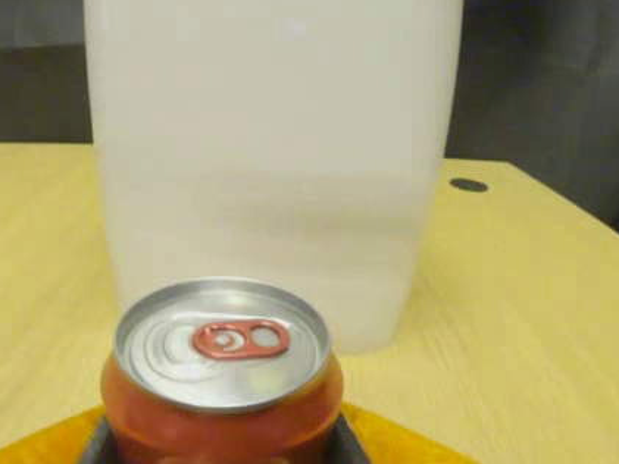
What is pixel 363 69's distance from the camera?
0.20 meters

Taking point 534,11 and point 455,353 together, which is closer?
point 455,353

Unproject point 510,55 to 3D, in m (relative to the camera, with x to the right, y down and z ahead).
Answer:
(0.339, -0.314, 0.662)

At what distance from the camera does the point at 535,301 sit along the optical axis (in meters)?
0.35

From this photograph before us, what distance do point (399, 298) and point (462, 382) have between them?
0.07 meters

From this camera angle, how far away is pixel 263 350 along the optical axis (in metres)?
0.11

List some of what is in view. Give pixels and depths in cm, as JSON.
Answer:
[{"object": "can", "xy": [221, 414], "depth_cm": 9.6}]

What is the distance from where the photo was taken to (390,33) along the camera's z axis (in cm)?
19.5

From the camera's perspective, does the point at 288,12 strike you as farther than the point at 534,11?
No

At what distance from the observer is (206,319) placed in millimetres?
118

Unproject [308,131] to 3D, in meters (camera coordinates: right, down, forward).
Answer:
(0.000, -0.053, 0.215)

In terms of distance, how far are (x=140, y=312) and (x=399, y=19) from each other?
0.18 metres

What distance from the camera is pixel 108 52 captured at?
0.19 meters

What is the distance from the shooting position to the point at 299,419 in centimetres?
10.5

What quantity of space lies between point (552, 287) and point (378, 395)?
21.6cm

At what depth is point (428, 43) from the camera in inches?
7.87

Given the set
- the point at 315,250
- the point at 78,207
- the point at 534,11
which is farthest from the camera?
the point at 534,11

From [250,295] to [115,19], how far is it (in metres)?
0.16
